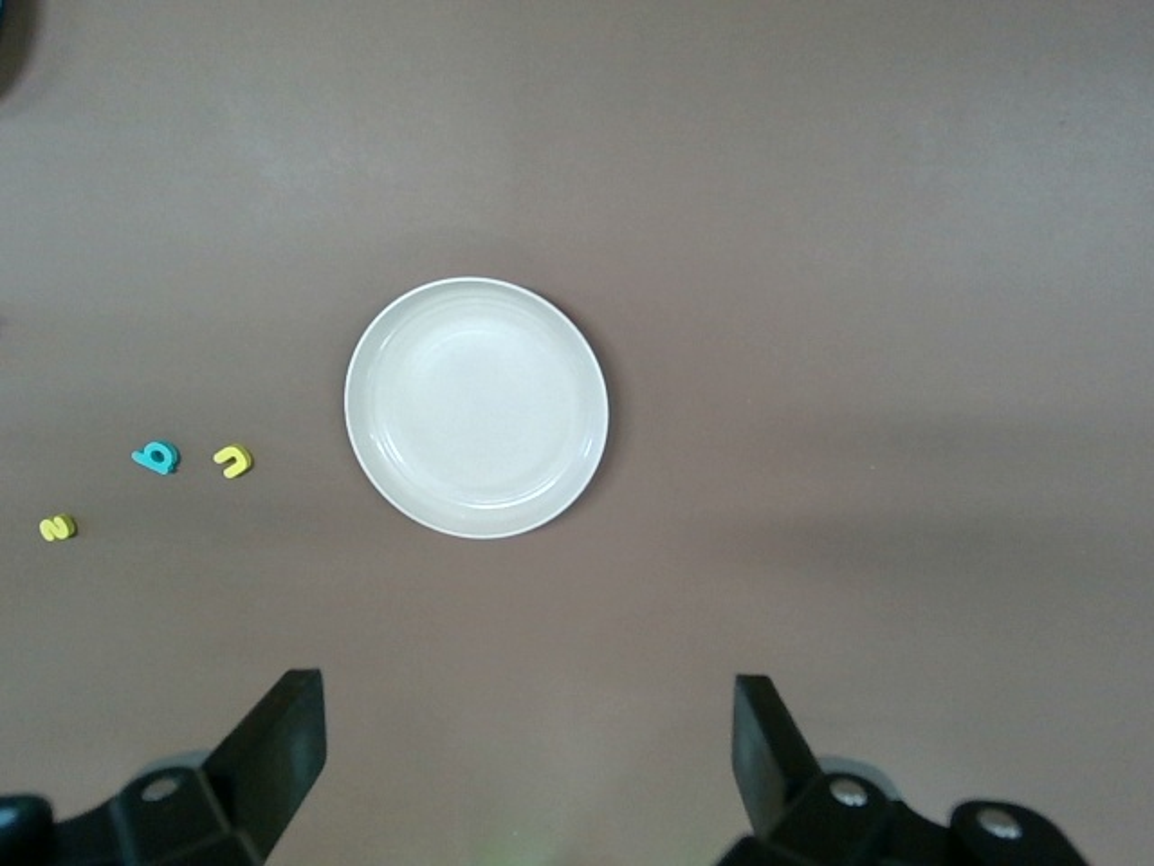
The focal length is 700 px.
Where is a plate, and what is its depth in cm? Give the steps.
Pixel: (475, 388)
Endpoints: (345, 407), (606, 407)
Span in the image = 606 - 345 = 261 px
Physical span ≈ 19.8 cm
Depth = focal length × physical span / span in the image = 700 × 19.8 / 261 = 53.1 cm
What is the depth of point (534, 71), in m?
0.484
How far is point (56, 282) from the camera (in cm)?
54.5
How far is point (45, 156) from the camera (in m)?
0.523
